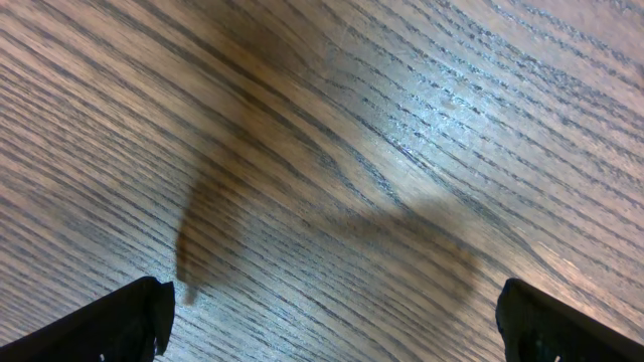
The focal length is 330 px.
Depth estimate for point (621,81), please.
8.8 cm
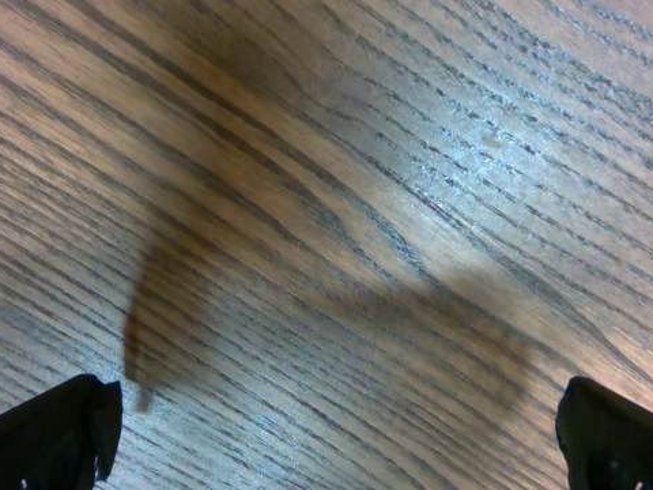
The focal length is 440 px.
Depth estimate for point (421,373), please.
10.8 cm
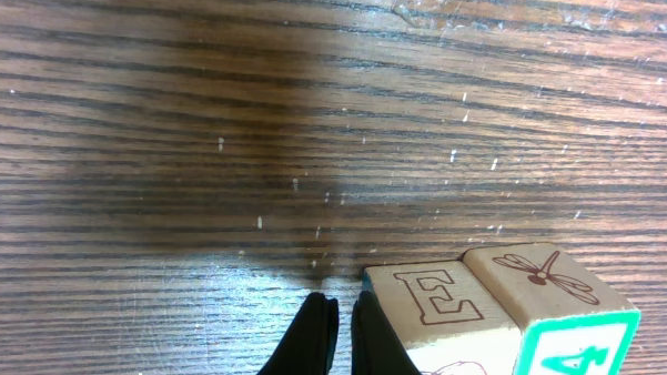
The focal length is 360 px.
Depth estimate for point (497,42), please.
8.6 cm
